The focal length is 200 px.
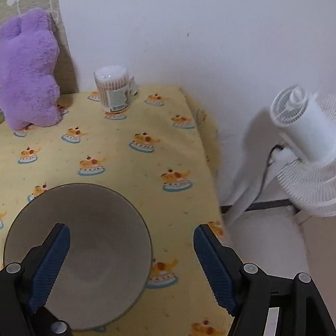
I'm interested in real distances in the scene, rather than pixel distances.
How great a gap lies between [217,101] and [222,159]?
21.9 centimetres

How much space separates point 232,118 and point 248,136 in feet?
0.31

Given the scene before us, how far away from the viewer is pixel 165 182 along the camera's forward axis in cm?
26.1

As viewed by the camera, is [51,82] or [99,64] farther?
[99,64]

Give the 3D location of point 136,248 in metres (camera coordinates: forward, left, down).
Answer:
(0.150, 0.023, 0.063)

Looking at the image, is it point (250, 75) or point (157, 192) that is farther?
point (250, 75)

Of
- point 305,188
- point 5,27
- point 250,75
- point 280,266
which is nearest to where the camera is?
point 5,27

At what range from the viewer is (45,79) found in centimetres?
26.3

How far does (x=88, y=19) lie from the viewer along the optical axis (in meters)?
0.27

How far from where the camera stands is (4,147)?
10.94 inches

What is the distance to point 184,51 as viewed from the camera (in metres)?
0.36

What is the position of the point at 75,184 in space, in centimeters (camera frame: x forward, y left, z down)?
(16.8, 8.2, 1.5)

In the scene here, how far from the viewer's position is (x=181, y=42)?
341mm

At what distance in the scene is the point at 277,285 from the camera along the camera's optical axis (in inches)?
2.74

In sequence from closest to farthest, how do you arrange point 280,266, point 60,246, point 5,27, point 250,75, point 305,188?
point 60,246 < point 5,27 < point 305,188 < point 250,75 < point 280,266

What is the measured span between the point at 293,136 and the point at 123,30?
0.36 meters

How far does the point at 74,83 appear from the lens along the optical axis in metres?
0.37

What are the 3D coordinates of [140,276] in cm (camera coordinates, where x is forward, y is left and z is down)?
(13.4, 1.8, 7.9)

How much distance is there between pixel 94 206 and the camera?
17.0 centimetres

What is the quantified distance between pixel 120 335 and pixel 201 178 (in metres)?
0.21

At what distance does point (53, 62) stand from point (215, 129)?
1.318 feet

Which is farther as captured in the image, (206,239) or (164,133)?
(164,133)

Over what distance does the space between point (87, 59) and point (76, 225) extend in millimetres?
324
